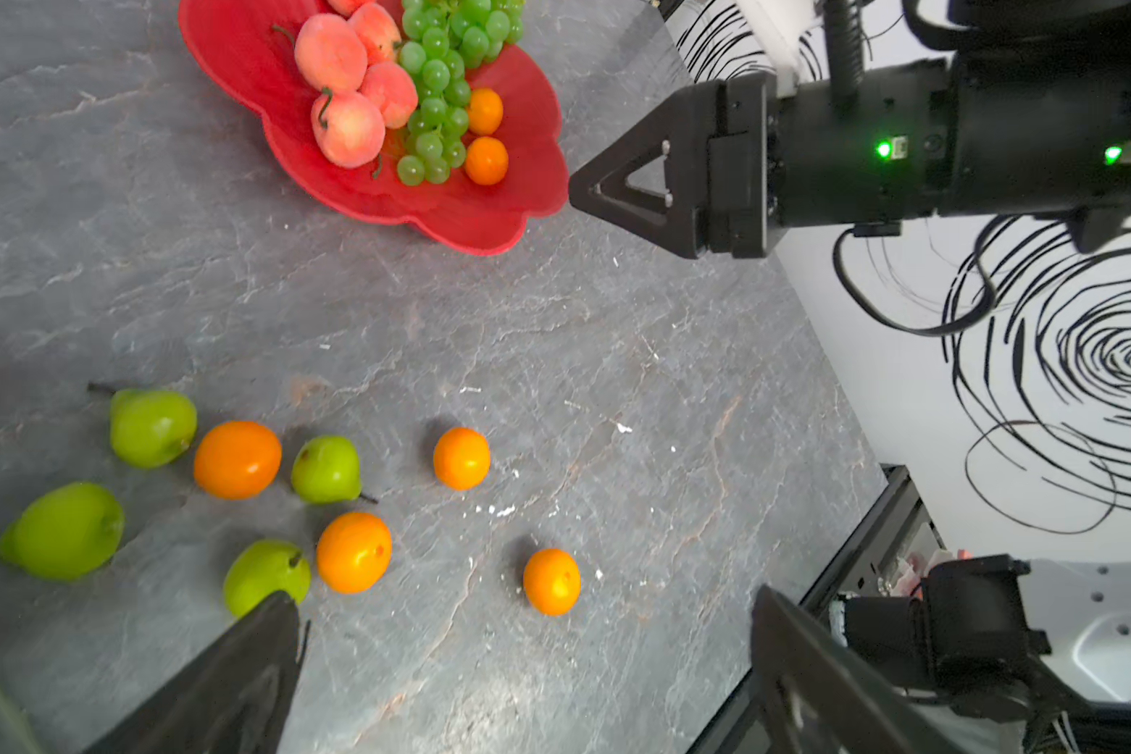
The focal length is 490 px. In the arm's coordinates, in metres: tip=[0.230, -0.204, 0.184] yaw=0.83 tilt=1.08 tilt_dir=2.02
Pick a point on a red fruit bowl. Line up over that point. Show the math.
Red fruit bowl: pixel (243, 6)
Going straight down, the gripper lands at: (310, 609)
Gap right in the image ≈ -0.102 m
Gap up in the image ≈ 0.292 m
Image right, in the arm's axes = (cos(yaw), sin(yaw)) = (cos(0.83), sin(0.83)) = (0.675, 0.738)
Image up, in the arm's axes = (-sin(yaw), cos(yaw)) = (-0.738, 0.675)
Move = gap right * image right + gap up * image up = -0.102 * (0.675, 0.738) + 0.292 * (-0.738, 0.675) = (-0.284, 0.122) m
New position = tip + move = (0.230, -0.204) + (-0.284, 0.122) = (-0.054, -0.082) m
Distance to move = sqrt((-0.284)^2 + 0.122^2) = 0.309 m
Lined up already (within 0.02 m)? 0.309 >= 0.02, so no
